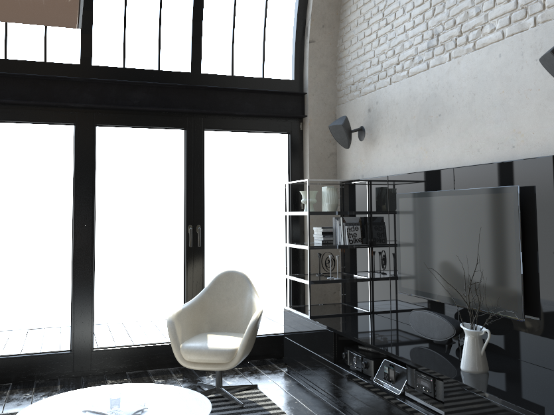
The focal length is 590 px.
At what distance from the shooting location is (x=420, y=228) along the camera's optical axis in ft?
14.1

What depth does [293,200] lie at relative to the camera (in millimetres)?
5938

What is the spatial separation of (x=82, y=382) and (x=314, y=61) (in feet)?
12.1

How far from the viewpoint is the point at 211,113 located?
5626mm

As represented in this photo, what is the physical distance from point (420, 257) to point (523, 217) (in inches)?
39.7

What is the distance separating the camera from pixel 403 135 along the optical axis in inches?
189

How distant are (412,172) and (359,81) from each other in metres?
1.28

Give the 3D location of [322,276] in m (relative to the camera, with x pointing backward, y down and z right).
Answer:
(-5.35, 0.62, 0.41)

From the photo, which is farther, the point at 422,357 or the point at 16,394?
the point at 16,394

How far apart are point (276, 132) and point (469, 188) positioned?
2461mm

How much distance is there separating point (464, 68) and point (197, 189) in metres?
2.70

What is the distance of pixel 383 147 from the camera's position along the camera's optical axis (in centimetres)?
510

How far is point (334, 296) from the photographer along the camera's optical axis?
19.5ft

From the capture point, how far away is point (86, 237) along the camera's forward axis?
526cm

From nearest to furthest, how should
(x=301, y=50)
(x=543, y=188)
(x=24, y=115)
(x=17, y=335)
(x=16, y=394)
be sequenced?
(x=543, y=188) < (x=16, y=394) < (x=24, y=115) < (x=301, y=50) < (x=17, y=335)

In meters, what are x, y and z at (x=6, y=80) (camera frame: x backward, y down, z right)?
(-5.00, -1.10, -2.34)

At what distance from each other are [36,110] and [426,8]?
11.2ft

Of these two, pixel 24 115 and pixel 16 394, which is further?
pixel 24 115

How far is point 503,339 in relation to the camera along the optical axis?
3616 millimetres

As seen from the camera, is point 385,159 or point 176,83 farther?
point 176,83

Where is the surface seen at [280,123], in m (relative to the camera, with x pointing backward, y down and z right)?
(-5.90, -0.85, 0.03)

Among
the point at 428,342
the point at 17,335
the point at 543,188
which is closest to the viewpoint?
the point at 543,188

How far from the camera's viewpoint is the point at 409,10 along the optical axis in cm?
469
